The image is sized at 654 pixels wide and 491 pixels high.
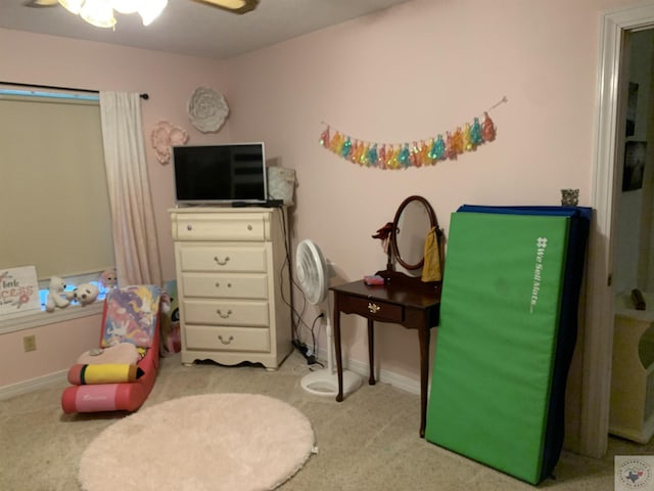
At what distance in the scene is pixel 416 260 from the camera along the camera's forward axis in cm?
298

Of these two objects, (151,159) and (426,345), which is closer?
(426,345)

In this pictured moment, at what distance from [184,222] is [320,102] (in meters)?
1.27

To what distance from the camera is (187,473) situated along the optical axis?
7.75 feet

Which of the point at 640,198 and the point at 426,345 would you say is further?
the point at 640,198

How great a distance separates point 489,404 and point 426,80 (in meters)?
1.75

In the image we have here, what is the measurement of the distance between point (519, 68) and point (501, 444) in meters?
1.77

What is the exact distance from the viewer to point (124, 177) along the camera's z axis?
12.1 feet

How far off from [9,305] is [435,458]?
286 cm

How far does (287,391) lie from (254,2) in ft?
7.35

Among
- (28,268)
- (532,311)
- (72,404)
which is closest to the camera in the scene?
(532,311)

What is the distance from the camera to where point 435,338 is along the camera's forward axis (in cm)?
299

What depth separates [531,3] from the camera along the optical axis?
7.75 ft

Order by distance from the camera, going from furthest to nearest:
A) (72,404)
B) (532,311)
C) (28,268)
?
(28,268)
(72,404)
(532,311)

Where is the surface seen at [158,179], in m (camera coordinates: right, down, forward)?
(-1.32, -0.52, 3.96)

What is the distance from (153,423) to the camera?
2.84 m

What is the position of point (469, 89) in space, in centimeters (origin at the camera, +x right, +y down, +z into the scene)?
(75, -82, 265)

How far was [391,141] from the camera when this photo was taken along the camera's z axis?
121 inches

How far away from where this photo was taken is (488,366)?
2322mm

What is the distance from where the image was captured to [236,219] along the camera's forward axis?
11.4 ft

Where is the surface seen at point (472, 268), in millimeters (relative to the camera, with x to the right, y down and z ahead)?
(693, 109, 2396)

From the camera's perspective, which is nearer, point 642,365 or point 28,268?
point 642,365

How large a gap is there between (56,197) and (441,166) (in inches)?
104
